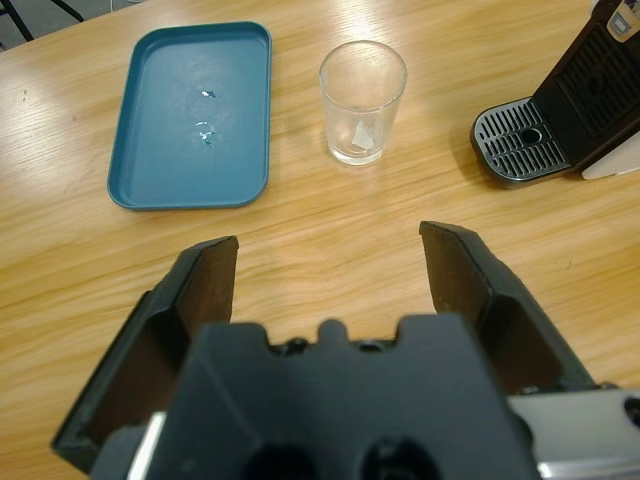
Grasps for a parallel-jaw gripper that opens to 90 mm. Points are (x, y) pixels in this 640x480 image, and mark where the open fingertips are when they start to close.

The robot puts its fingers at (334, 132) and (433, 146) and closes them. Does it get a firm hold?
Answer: No

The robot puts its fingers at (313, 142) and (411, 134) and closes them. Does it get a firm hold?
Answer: No

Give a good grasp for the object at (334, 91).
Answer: [[311, 90], [410, 95]]

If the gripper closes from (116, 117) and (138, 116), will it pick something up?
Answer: Yes

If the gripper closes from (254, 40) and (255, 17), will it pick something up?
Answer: No

